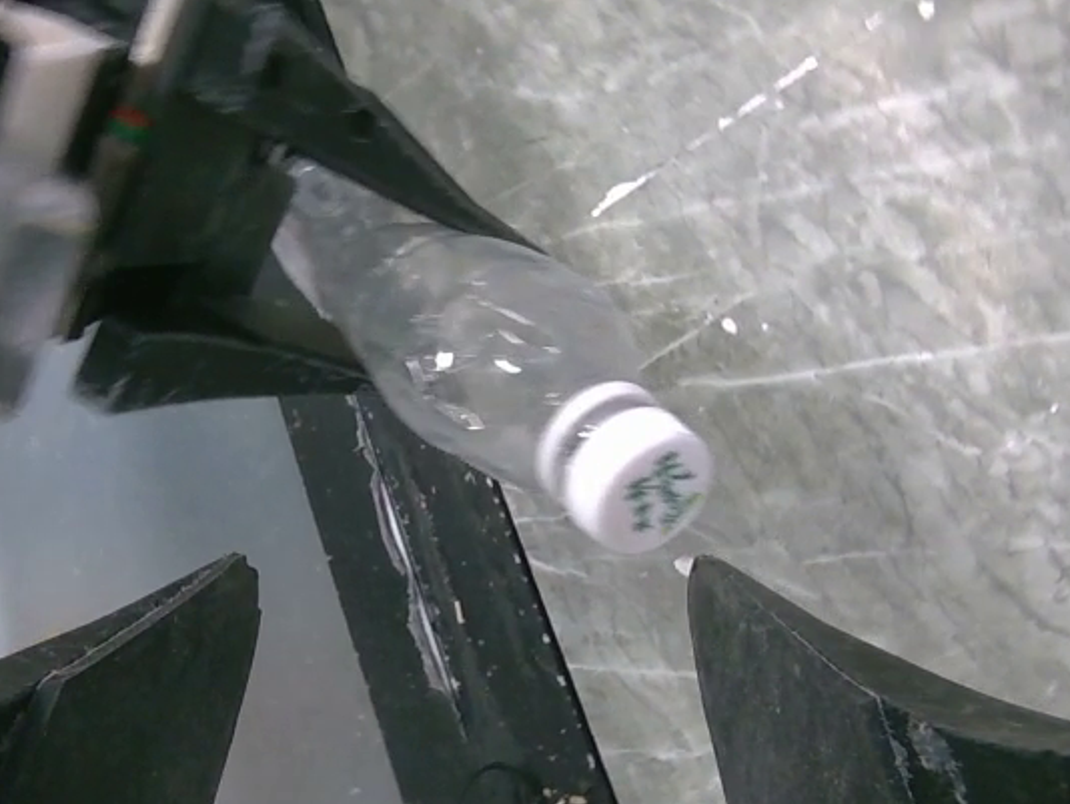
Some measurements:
Operator: With y pointing up, when moving the mouse from the bottle at [491, 347] to the white cap at [638, 478], is the vertical offset positive or negative?
(A) positive
(B) negative
Robot: B
Operator: Treated as a south-up map, would the white cap at [638, 478] lie to the south of the bottle at [491, 347]?
(A) yes
(B) no
Robot: B
Operator: For a product photo, which of the white cap at [638, 478] or the bottle at [491, 347] would need the bigger light tent?
(A) the bottle
(B) the white cap
Robot: A
Operator: In a smallest-to-largest lineup, would putting the white cap at [638, 478] after the bottle at [491, 347] be a mistake?
(A) no
(B) yes
Robot: B
